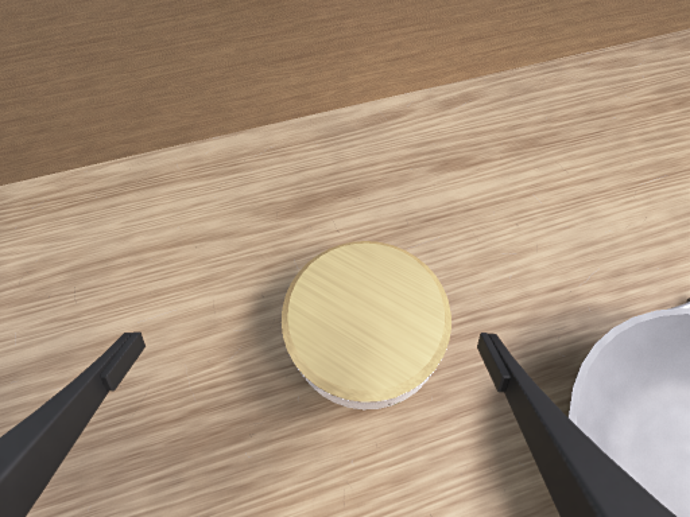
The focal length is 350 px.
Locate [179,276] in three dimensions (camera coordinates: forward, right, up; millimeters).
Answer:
(228, -107, -12)

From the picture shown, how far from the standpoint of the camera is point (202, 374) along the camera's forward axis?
0.641 ft

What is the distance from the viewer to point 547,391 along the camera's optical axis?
183 mm

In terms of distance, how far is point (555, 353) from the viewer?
0.630 ft

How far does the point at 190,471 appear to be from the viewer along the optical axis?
0.565 ft

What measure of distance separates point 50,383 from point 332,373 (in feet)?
0.54

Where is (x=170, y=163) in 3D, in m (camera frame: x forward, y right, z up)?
(0.281, -0.140, 0.076)

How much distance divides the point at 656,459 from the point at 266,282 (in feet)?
0.71

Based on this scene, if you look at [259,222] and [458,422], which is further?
[259,222]

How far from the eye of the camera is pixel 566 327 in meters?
0.20

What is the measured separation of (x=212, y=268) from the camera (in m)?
0.23

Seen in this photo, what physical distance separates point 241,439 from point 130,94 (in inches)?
88.58

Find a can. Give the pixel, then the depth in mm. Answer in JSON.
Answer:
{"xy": [365, 323], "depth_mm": 169}

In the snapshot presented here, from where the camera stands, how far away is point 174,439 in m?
0.18

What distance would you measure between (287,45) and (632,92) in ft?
7.07

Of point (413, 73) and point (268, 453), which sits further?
point (413, 73)

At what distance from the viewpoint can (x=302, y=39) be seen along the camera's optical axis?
2.08 m
